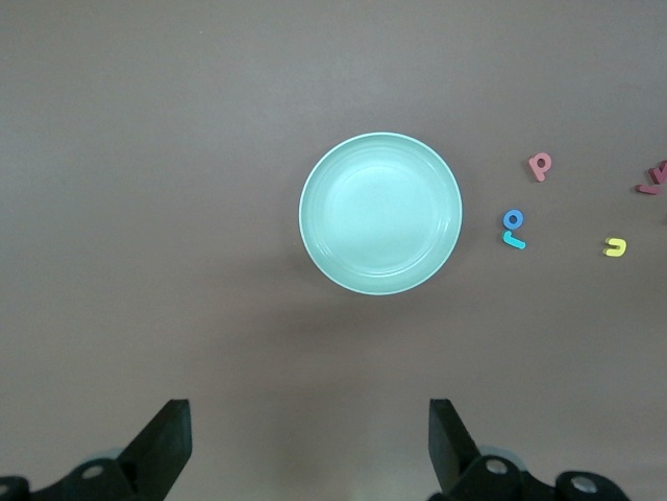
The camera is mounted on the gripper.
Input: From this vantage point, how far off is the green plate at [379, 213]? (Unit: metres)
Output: Roughly 0.508 m.
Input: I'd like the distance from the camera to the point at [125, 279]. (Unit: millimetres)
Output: About 527 mm.
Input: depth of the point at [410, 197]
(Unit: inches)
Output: About 19.9 in.
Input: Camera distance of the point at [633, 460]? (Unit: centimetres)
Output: Close to 60.0 cm.
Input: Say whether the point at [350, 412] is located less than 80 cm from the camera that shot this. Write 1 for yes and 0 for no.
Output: 1
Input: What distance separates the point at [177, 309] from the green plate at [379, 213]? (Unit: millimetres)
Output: Around 295 mm, point to point.
